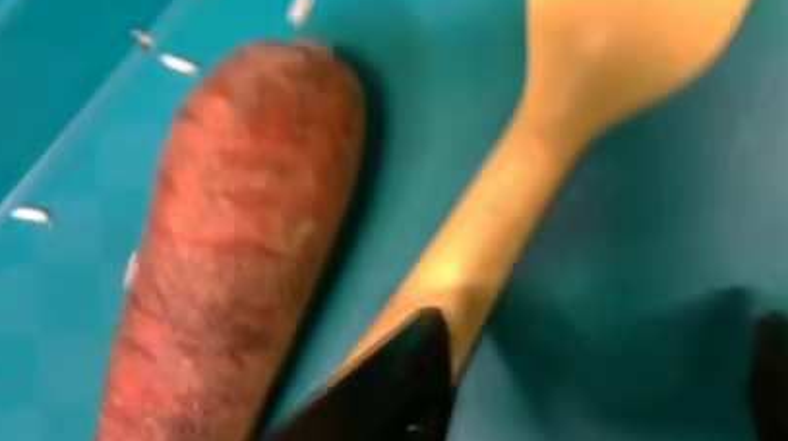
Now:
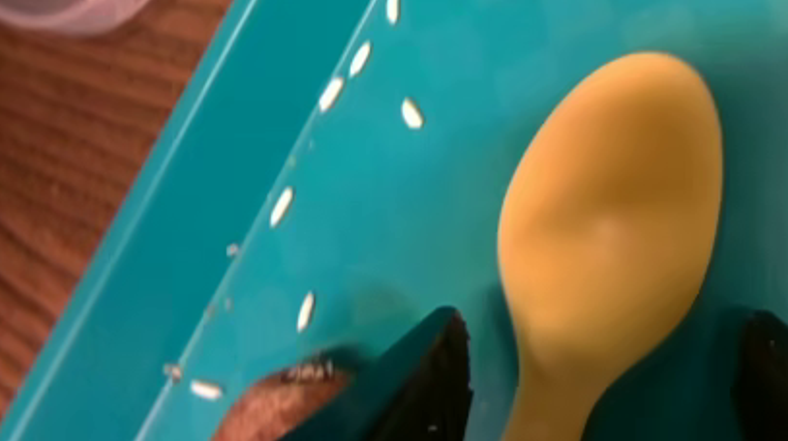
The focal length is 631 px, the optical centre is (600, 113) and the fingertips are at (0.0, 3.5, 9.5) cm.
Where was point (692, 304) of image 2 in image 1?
[701, 72]
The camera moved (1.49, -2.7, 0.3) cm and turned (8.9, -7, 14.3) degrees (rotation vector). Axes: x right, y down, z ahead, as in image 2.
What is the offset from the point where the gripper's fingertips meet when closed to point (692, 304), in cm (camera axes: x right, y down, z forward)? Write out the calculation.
Same point in image 1: (701, 72)
Lens distortion: small
With the camera's turn undone = (701, 72) rotated by (-8.9, 7, -14.3) degrees = (780, 135)
Parallax in y = 135 - 304 = -169 px
Pixels from centre = 135 - 113 = 22 px
Depth = (focal length · move down - pixels from centre · move ahead) / parallax = (631 · (-2.7) - 22 · 0.3) / (-169) = (-1703.7 - 6.6) / (-169) = -1710.3 / (-169) = 10.1 cm
Right of the camera = (x - centre x) · depth / focal length = (692 - 600) · 10.1 / 631 = 1.5 cm
Down from the camera = (y - centre y) · depth / focal length = (304 - 113) · 10.1 / 631 = 3.1 cm
Offset = (right, down, depth) - fingertips = (1.5, 3.1, 10.1) - (0.0, 3.5, 9.5) = (1.5, -0.4, 0.6) cm
Between the fingers? maybe
